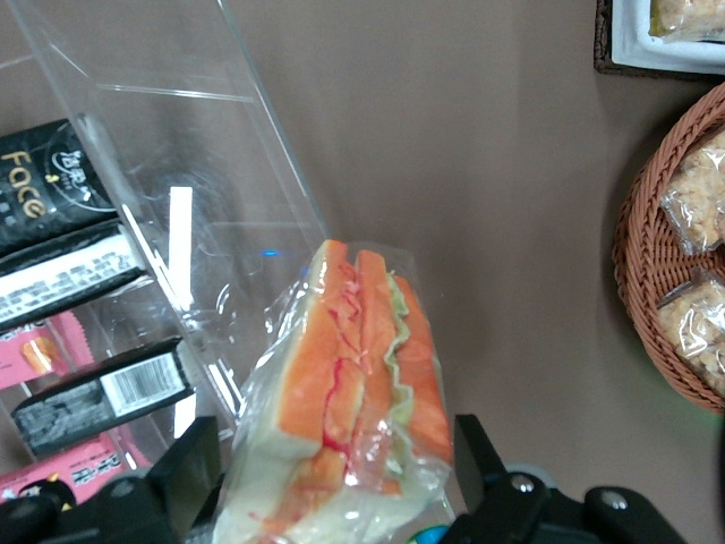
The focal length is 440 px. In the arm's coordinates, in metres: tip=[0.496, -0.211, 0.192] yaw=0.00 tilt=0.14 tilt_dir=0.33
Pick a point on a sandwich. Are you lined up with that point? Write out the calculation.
Sandwich: pixel (357, 397)
Spot straight below the gripper: (340, 422)
Offset right in the picture: about 0.002 m
Offset up in the picture: about 0.025 m
Picture right, in the arm's axes = (cos(yaw), sin(yaw)) = (cos(0.00), sin(0.00)) = (1.000, 0.000)
Picture up, in the arm's axes = (-sin(yaw), cos(yaw)) = (0.000, 1.000)
Move = offset right * picture right + offset up * picture up = 0.002 * (1.000, 0.000) + 0.025 * (0.000, 1.000) = (0.002, 0.025) m
Target = tip + move = (0.496, -0.211) + (0.002, 0.025) = (0.498, -0.186) m
Length of the move = sqrt(0.002^2 + 0.025^2) = 0.025 m
Lined up (within 0.02 m)? 0.025 >= 0.02, so no
